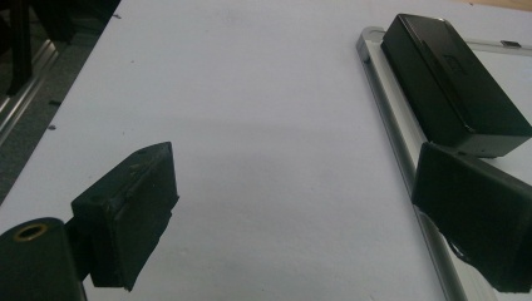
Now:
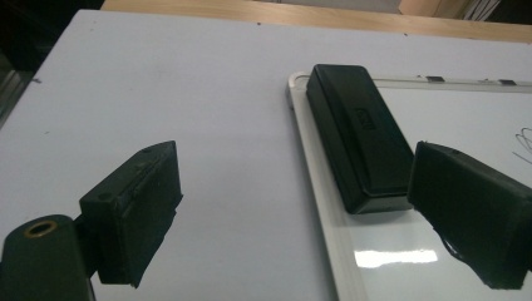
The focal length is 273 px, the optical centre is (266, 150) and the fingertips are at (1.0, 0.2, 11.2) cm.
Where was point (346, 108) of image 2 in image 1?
[435, 54]
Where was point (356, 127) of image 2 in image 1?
[448, 70]
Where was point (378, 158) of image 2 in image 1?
[476, 99]
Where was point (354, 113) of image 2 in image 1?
[443, 59]
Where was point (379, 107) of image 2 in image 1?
[468, 56]
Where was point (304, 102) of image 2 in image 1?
[380, 54]
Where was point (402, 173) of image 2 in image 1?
[503, 115]
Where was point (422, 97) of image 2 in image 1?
[499, 59]
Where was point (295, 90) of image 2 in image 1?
[370, 43]
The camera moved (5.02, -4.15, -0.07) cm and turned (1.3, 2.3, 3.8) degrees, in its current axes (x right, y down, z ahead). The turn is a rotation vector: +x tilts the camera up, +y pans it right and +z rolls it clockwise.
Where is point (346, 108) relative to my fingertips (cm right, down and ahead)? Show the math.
In image 1: (435, 54)
Lens distortion: small
With the camera's turn undone = (435, 54) rotated by (-1.3, -2.3, -3.8) degrees = (413, 53)
Parallax in x = 413 - 346 = 67 px
Pixels from centre = 413 - 266 = 147 px
Depth = (focal length × move right - pixels from centre × move ahead) / parallax = (273 × 5.02 - 147 × (-0.07)) / 67 = (1370.46 - (-10.29)) / 67 = 1380.75 / 67 = 20.6 cm
Right of the camera = (x - centre x) × depth / focal length = (346 - 266) × 20.6 / 273 = 6.0 cm
Down from the camera = (y - centre y) × depth / focal length = (108 - 150) × 20.6 / 273 = -3.2 cm
From the fingertips = (right, down, depth) - fingertips = (6.0, -3.2, 20.6) - (1.0, 0.2, 11.2) = (5.0, -3.4, 9.4) cm
Would the fingertips close on that exact spot? no
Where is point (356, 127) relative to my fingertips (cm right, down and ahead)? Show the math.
In image 1: (448, 70)
Lens distortion: small
With the camera's turn undone = (448, 70) rotated by (-1.3, -2.3, -3.8) degrees = (426, 67)
Parallax in x = 426 - 356 = 70 px
Pixels from centre = 426 - 266 = 160 px
Depth = (focal length × move right - pixels from centre × move ahead) / parallax = (273 × 5.02 - 160 × (-0.07)) / 70 = (1370.46 - (-11.2)) / 70 = 1381.66 / 70 = 19.7 cm
Right of the camera = (x - centre x) × depth / focal length = (356 - 266) × 19.7 / 273 = 6.5 cm
Down from the camera = (y - centre y) × depth / focal length = (127 - 150) × 19.7 / 273 = -1.7 cm
From the fingertips = (right, down, depth) - fingertips = (6.5, -1.7, 19.7) - (1.0, 0.2, 11.2) = (5.5, -1.9, 8.5) cm
Would the fingertips close on that exact spot? no
